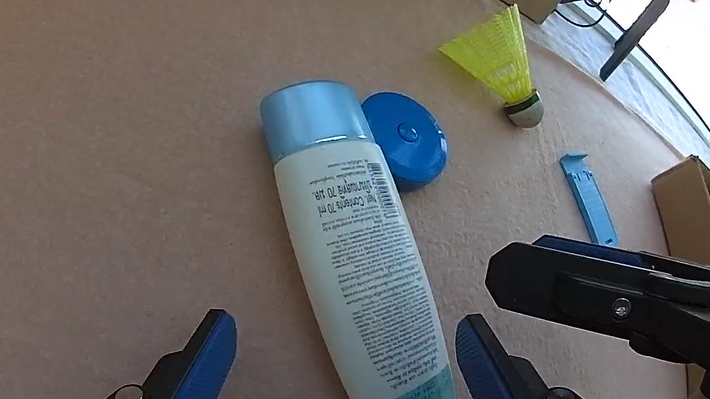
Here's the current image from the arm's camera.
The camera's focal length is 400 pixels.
**Relative to the yellow shuttlecock, which way is the light blue cap seen at [318, 118] in the photo: right or left?
A: right B: left**
B

**To drag the round blue disc across to the yellow shuttlecock, does it go up or down in the image?
A: down B: up**
B

**What depth direction, closer to the camera or farther from it, takes the light blue cap seen at [318, 118] to the yellow shuttlecock?
A: farther B: closer**
A

